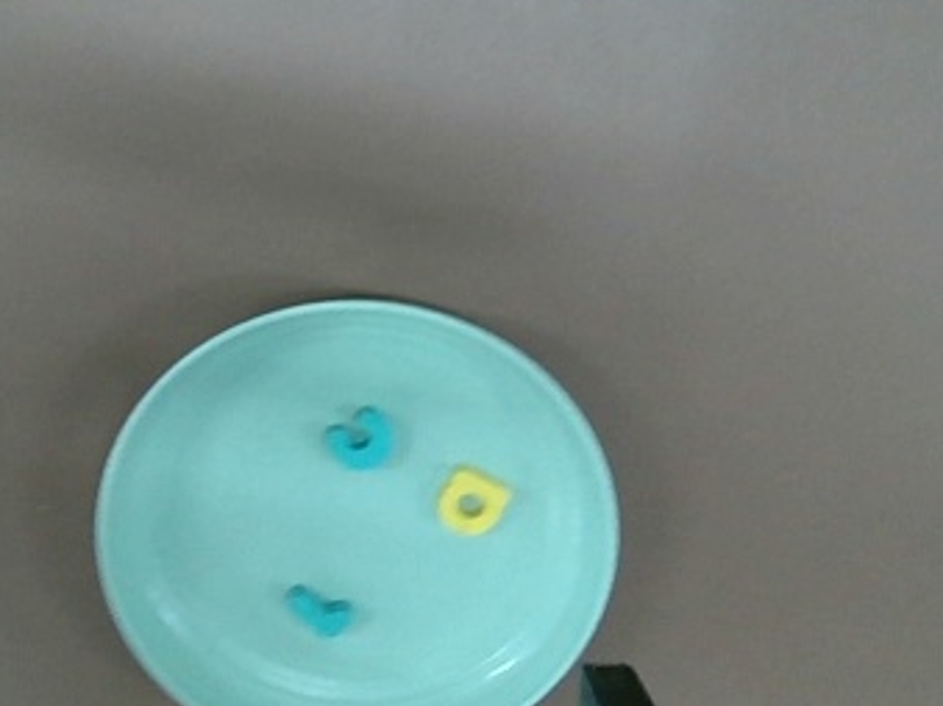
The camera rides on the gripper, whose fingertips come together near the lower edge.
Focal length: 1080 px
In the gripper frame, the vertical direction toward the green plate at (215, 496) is down.
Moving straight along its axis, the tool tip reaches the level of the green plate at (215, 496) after 259 mm.
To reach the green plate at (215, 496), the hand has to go left.
